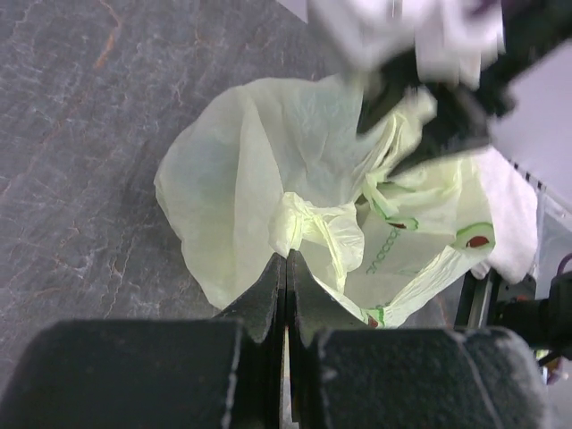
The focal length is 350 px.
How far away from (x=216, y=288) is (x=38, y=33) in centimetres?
33.8

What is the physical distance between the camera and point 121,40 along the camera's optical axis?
0.41m

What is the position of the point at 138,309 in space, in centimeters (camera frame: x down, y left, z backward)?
(8.6, 14.1, -32.1)

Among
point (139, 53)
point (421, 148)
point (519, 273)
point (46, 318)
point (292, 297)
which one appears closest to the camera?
point (292, 297)

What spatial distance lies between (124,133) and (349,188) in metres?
0.25

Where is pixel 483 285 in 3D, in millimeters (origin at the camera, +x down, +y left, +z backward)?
(99, -273, -492)

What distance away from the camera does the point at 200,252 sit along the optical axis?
33.8 centimetres

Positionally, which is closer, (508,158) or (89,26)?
(89,26)

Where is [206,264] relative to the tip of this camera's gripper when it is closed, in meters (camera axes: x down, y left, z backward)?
(0.029, 0.079, -0.188)

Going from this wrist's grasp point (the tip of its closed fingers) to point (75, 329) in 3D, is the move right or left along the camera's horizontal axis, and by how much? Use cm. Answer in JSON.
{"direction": "left", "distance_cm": 1.9}

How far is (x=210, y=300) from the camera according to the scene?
33.9 centimetres

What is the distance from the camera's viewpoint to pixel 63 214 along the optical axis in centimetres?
32.4

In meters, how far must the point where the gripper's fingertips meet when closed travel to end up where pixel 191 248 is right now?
0.21

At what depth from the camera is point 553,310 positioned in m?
0.39

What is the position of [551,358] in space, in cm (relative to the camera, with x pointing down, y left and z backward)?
(18.2, -33.2, -44.0)

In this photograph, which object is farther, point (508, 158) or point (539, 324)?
point (508, 158)

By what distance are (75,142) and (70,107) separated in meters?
0.04

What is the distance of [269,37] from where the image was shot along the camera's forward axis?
0.51 meters

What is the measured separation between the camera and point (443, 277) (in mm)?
265

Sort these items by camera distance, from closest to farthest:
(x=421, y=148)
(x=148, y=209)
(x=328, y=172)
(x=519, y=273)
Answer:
(x=421, y=148)
(x=148, y=209)
(x=328, y=172)
(x=519, y=273)

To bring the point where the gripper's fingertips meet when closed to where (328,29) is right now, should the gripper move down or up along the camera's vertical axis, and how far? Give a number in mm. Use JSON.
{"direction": "up", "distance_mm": 83}

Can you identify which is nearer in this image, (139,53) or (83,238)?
(83,238)

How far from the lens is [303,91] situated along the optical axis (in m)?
0.41

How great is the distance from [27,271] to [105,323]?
0.34 m

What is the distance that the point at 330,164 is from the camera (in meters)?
0.38

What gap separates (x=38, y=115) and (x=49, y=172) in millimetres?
64

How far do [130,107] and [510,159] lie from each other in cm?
63.2
